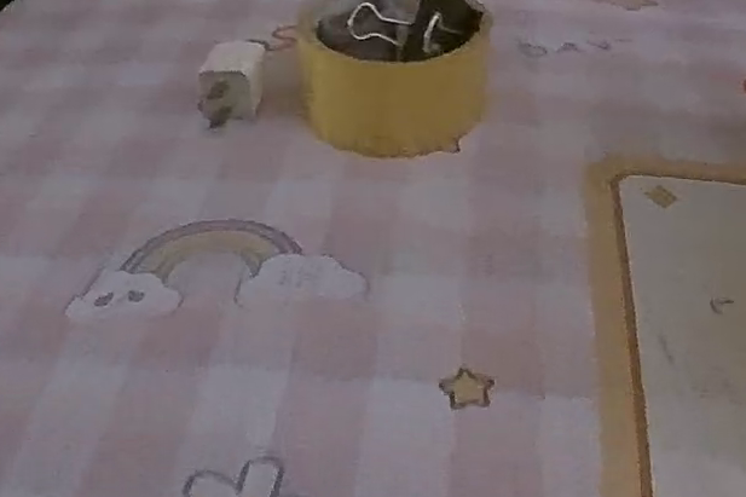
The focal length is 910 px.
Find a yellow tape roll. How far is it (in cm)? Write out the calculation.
Position in the image: (398, 76)
Edge pixels: (303, 77), (485, 81)
Size in pixels = √((485 - 303)² + (81 - 77)²) = 182 px
Physical size ≈ 7.6 cm
Distance = focal length · physical size / size in pixels = 910 · 7.6 / 182 = 38.0 cm
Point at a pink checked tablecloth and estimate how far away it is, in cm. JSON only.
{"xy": [420, 290], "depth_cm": 31.0}
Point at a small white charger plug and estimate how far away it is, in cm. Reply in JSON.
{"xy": [227, 82], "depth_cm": 37.5}
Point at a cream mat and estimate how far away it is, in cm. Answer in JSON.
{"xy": [707, 317], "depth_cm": 30.2}
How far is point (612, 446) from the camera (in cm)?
26.2
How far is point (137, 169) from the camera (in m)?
0.36
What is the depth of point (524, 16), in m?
0.47
